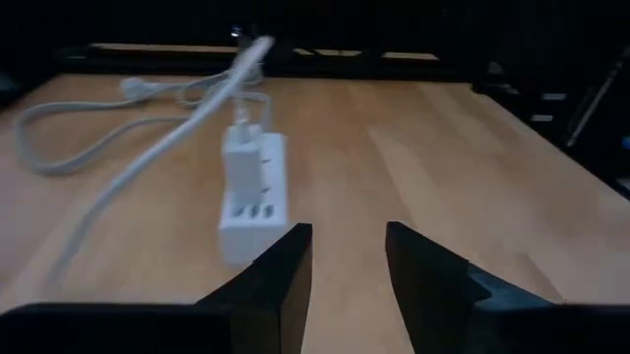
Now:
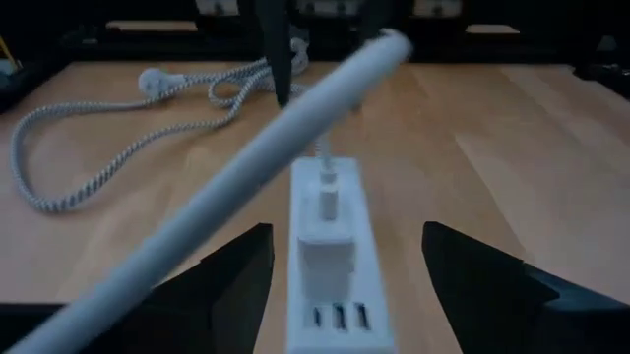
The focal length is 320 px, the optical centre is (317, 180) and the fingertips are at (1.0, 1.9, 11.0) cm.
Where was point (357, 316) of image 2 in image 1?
[266, 211]
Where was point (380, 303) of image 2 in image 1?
[281, 204]
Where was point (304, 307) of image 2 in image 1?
[233, 206]
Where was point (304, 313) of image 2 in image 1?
[233, 209]
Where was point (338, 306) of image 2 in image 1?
[254, 206]
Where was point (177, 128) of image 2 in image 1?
[152, 120]
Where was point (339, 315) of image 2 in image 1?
[254, 210]
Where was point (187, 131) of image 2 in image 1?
[160, 122]
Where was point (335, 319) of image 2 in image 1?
[251, 212]
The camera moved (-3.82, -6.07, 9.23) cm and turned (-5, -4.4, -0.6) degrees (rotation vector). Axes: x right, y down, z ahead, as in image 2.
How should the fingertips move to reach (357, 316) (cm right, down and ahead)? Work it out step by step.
Match in image 1: (266, 211)
Lens distortion: small
With the camera's turn undone = (266, 211) rotated by (5, 4.4, 0.6) degrees = (291, 182)
Parallax in y = 182 - 316 = -134 px
Pixels from centre = 182 - 180 = 2 px
Depth = (focal length * move down - pixels from centre * move ahead) / parallax = (320 * (-6.07) - 2 * 9.23) / (-134) = (-1942.4 - 18.46) / (-134) = -1960.86 / (-134) = 14.6 cm
Right of the camera = (x - centre x) * depth / focal length = (357 - 317) * 14.6 / 320 = 1.8 cm
Down from the camera = (y - centre y) * depth / focal length = (316 - 180) * 14.6 / 320 = 6.2 cm
Offset = (right, down, depth) - fingertips = (1.8, 6.2, 14.6) - (1.0, 1.9, 11.0) = (0.8, 4.3, 3.6) cm
If I closed now, would that point be between the fingertips? no
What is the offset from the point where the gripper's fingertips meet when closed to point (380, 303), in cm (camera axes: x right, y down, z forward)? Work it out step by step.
Match in image 1: (281, 204)
Lens distortion: small
With the camera's turn undone = (281, 204) rotated by (5, 4.4, 0.6) degrees = (306, 176)
Parallax in y = 176 - 303 = -127 px
Pixels from centre = 176 - 180 = -4 px
Depth = (focal length * move down - pixels from centre * move ahead) / parallax = (320 * (-6.07) - (-4) * 9.23) / (-127) = (-1942.4 - (-36.92)) / (-127) = -1905.48 / (-127) = 15.0 cm
Right of the camera = (x - centre x) * depth / focal length = (380 - 317) * 15.0 / 320 = 3.0 cm
Down from the camera = (y - centre y) * depth / focal length = (303 - 180) * 15.0 / 320 = 5.8 cm
Offset = (right, down, depth) - fingertips = (3.0, 5.8, 15.0) - (1.0, 1.9, 11.0) = (2.0, 3.9, 4.0) cm
If I closed now, would that point be between the fingertips? no
